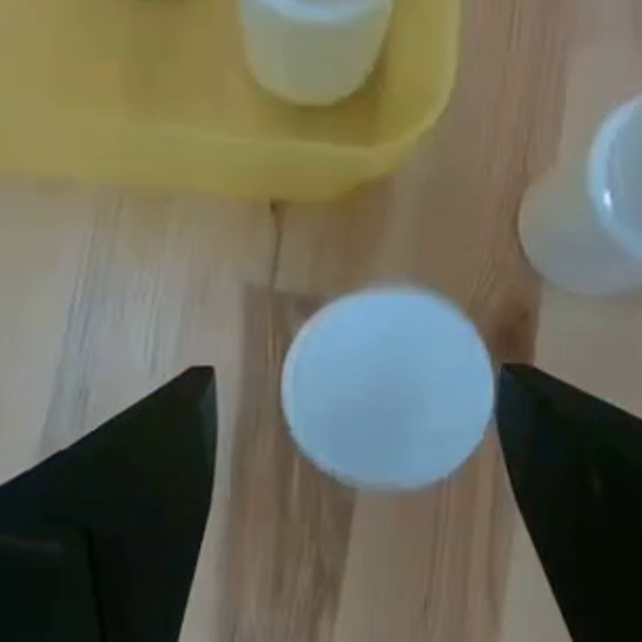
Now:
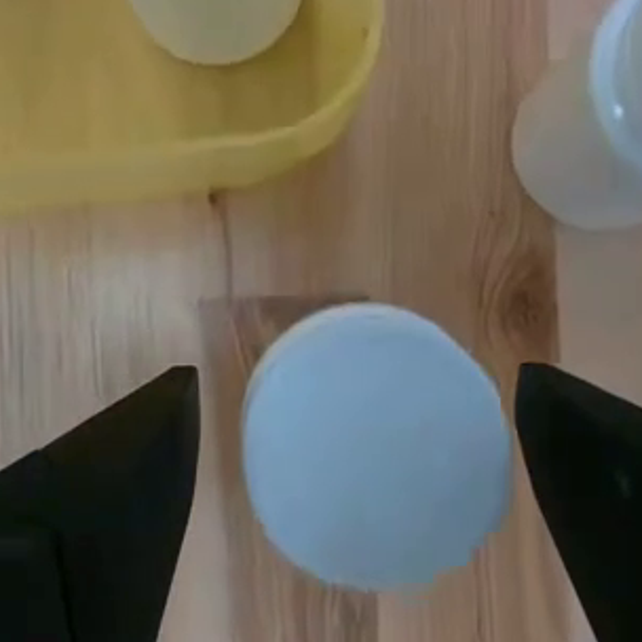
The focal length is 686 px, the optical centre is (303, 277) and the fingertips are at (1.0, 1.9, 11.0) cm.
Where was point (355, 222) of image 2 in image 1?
[385, 250]
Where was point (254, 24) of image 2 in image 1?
[333, 78]
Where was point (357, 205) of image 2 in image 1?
[389, 237]
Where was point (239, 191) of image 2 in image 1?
[296, 205]
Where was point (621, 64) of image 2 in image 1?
[612, 160]
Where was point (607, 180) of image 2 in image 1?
[591, 246]
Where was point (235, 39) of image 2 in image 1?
[318, 86]
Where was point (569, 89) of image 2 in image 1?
[570, 176]
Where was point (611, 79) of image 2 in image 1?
[603, 169]
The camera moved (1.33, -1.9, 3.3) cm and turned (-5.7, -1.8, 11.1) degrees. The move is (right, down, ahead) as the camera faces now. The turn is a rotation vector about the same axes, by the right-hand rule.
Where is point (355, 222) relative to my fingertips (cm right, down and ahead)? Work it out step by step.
Same point in image 1: (385, 250)
Lens distortion: small
With the camera's turn undone = (385, 250) rotated by (5.7, 1.8, -11.1) degrees = (394, 164)
Shift in y = 164 − 222 = -58 px
Pixels from centre = 164 − 277 = -113 px
Depth = (focal length × move down − pixels from centre × move ahead) ÷ shift = (686 × (-1.9) − (-113) × 3.3) ÷ (-58) = (-1303.4 − (-372.9)) ÷ (-58) = -930.5 ÷ (-58) = 16.0 cm
Right of the camera = (x − centre x) × depth ÷ focal length = (355 − 303) × 16.0 ÷ 686 = 1.2 cm
Down from the camera = (y − centre y) × depth ÷ focal length = (222 − 277) × 16.0 ÷ 686 = -1.3 cm
Offset = (right, down, depth) − fingertips = (1.2, -1.3, 16.0) − (1.0, 1.9, 11.0) = (0.2, -3.2, 5.0) cm
If I closed now, would that point be between the fingertips? no
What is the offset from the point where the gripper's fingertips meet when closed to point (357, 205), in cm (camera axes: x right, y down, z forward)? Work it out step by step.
Same point in image 1: (389, 237)
Lens distortion: small
With the camera's turn undone = (389, 237) rotated by (5.7, 1.8, -11.1) degrees = (396, 150)
Shift in y = 150 − 205 = -55 px
Pixels from centre = 150 − 277 = -127 px
Depth = (focal length × move down − pixels from centre × move ahead) ÷ shift = (686 × (-1.9) − (-127) × 3.3) ÷ (-55) = (-1303.4 − (-419.1)) ÷ (-55) = -884.3 ÷ (-55) = 16.1 cm
Right of the camera = (x − centre x) × depth ÷ focal length = (357 − 303) × 16.1 ÷ 686 = 1.3 cm
Down from the camera = (y − centre y) × depth ÷ focal length = (205 − 277) × 16.1 ÷ 686 = -1.7 cm
Offset = (right, down, depth) − fingertips = (1.3, -1.7, 16.1) − (1.0, 1.9, 11.0) = (0.3, -3.6, 5.1) cm
If I closed now, would that point be between the fingertips? no
